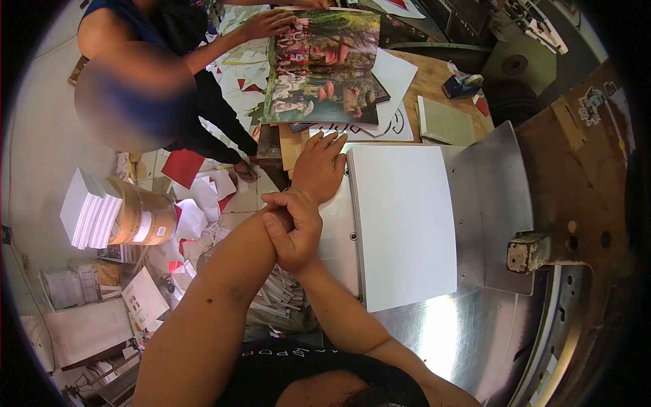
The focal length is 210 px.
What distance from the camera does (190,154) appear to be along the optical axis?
118.9 centimetres

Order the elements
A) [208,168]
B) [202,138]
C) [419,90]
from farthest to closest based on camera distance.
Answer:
1. [208,168]
2. [202,138]
3. [419,90]

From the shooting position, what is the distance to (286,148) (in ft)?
1.715

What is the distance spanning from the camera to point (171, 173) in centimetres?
115.2

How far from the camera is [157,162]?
1128mm

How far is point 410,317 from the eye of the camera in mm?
376

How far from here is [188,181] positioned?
45.65 inches

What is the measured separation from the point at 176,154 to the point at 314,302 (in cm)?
138.1

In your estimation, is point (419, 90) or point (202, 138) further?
point (202, 138)

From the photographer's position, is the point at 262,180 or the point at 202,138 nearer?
the point at 202,138

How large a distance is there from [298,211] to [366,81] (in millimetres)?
442

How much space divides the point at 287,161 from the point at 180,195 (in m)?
1.024

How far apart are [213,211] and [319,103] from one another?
3.104 ft

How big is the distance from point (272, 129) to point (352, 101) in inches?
9.17

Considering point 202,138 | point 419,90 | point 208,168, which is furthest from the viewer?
point 208,168

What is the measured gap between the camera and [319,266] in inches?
13.01

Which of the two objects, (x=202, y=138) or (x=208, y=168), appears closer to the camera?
(x=202, y=138)

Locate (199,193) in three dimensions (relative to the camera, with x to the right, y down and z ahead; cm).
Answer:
(-74.6, -6.7, 115.1)

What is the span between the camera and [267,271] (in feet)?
0.932

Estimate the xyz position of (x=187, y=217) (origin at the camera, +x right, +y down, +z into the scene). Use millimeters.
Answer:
(-812, 86, 1108)

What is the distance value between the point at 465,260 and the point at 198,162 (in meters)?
1.453

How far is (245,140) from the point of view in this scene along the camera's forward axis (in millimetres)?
1021

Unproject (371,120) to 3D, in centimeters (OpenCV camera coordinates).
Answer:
(13.4, -21.5, 50.2)
